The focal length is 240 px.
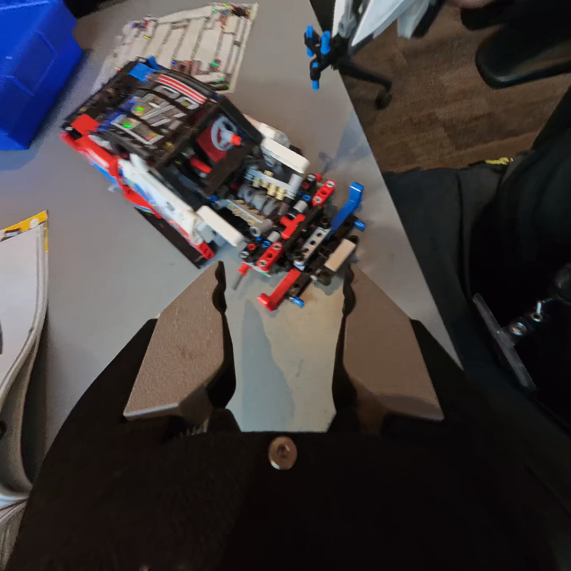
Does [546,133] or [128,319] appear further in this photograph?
[546,133]

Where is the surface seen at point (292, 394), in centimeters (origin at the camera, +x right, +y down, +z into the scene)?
(0.5, 7.6, 16.7)

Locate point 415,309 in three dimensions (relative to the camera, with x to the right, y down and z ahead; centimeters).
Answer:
(9.3, 1.7, 17.2)

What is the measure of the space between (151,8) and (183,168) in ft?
1.31

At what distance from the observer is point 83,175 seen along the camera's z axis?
0.885ft

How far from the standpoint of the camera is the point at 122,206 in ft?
0.81

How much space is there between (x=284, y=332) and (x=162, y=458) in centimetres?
13.5

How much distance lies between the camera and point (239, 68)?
11.13 inches

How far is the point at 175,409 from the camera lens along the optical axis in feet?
0.20

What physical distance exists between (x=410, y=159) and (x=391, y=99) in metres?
0.35

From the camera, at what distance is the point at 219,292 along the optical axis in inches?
4.11

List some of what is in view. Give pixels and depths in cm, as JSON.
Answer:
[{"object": "grey bench", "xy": [92, 293], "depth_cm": 21.9}, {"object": "blue plastic bin", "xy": [31, 77], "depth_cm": 28.5}, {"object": "sticker sheet", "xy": [191, 43], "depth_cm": 30.8}]

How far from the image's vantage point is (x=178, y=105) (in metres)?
0.17

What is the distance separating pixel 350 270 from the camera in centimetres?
12.0

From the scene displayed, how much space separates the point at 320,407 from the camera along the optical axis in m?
0.16

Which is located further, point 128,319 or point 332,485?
point 128,319

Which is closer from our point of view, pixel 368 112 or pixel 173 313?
pixel 173 313

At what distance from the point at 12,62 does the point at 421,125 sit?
1.27 metres
